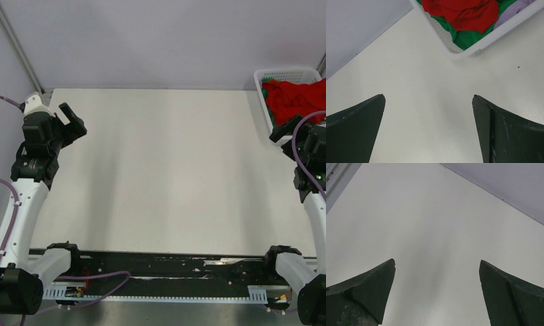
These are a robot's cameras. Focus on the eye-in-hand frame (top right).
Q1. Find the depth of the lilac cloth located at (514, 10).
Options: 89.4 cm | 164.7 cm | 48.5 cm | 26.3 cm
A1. 26.3 cm

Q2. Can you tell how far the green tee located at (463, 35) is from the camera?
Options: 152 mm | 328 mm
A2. 328 mm

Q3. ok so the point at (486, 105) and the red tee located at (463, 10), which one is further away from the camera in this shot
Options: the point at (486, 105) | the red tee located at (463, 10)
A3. the red tee located at (463, 10)

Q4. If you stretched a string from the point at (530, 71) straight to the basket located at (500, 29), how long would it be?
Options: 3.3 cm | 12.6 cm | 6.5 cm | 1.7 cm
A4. 12.6 cm

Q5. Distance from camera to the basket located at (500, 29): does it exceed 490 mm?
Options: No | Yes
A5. No

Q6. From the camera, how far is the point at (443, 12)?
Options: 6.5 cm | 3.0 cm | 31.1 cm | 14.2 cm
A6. 31.1 cm

